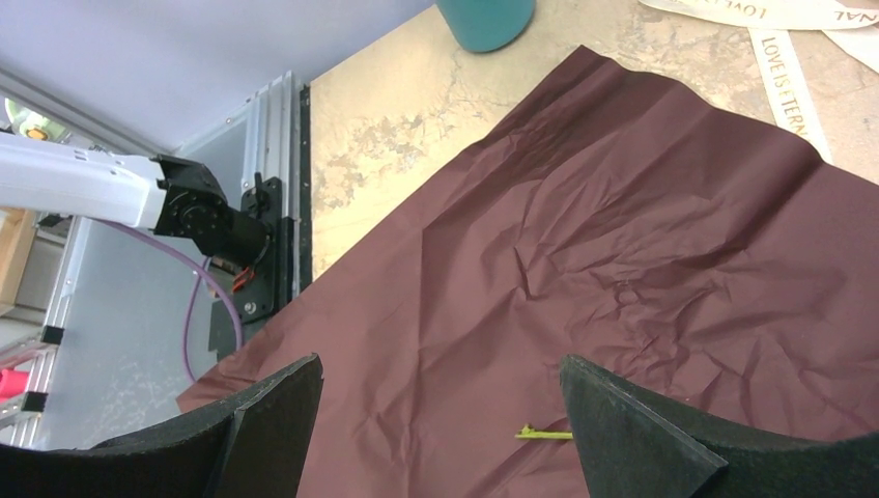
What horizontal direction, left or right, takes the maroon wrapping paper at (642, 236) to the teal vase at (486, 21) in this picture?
Left
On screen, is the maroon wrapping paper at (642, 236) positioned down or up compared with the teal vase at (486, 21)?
Down
